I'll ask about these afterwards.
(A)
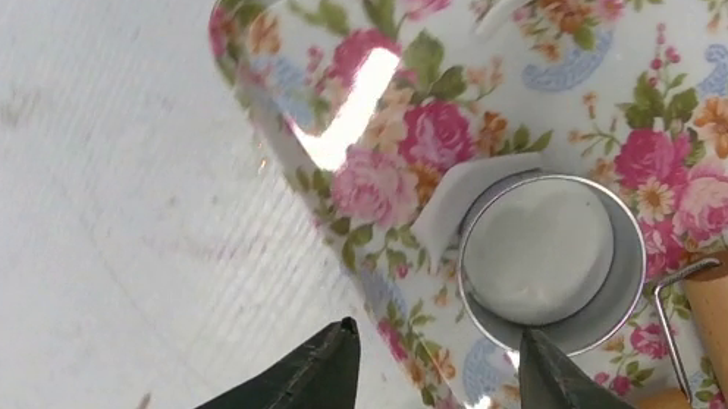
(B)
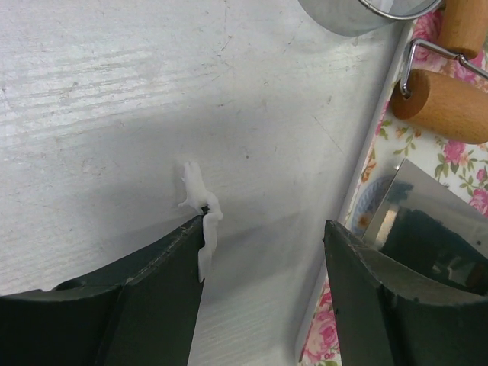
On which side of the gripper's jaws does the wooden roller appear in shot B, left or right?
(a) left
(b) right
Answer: (b) right
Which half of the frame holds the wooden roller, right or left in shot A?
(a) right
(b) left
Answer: (a) right
